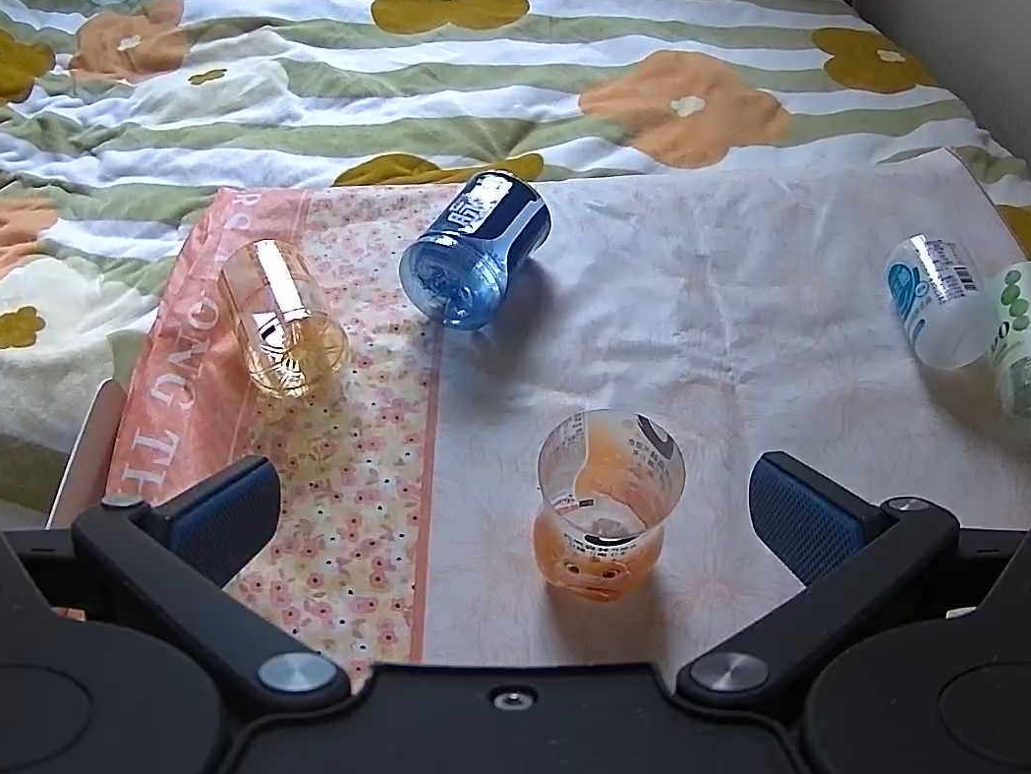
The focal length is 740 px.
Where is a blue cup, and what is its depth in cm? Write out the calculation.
Position in the image: (476, 247)
Edges: (427, 317), (519, 179)
Span in pixels = √((519 - 427)² + (317 - 179)²) = 166 px
Physical span ≈ 10.1 cm
Distance from the camera = focal length × physical span / span in pixels = 740 × 10.1 / 166 = 45.0 cm
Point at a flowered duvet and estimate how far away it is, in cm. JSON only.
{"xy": [353, 85], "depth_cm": 99.6}
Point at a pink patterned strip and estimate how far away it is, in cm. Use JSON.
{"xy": [294, 399], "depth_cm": 40.9}
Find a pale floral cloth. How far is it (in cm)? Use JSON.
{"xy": [726, 321], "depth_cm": 44.7}
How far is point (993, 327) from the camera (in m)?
0.387
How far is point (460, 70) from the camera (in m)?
1.011
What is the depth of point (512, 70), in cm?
101.1
